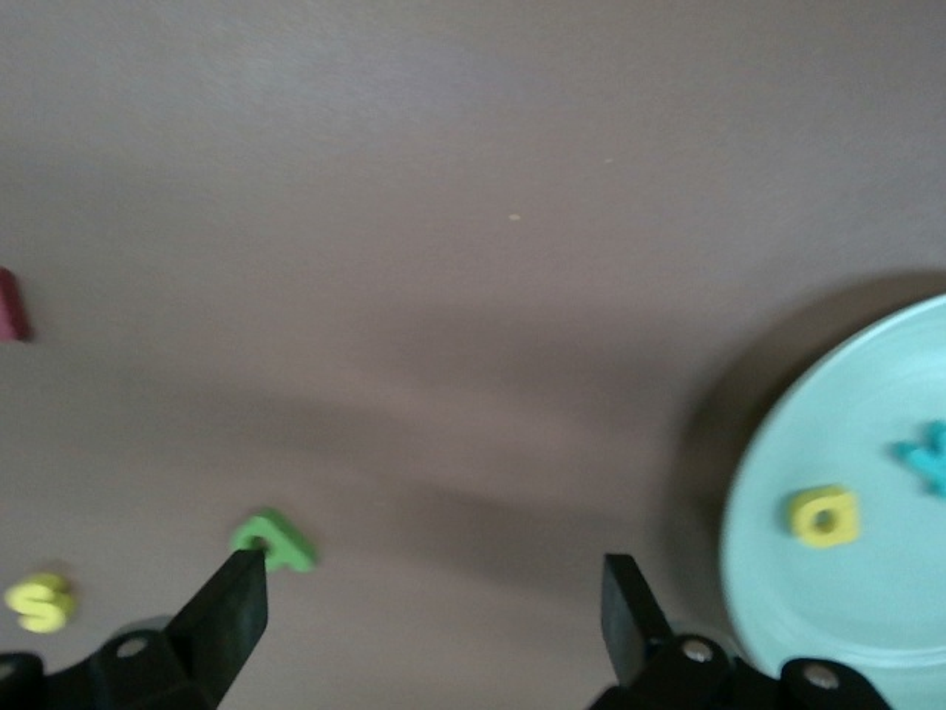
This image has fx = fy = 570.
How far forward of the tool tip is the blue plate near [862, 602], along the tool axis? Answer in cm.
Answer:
roughly 8.4cm
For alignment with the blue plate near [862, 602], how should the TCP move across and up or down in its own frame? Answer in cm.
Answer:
right 18.6cm, then down 6.1cm
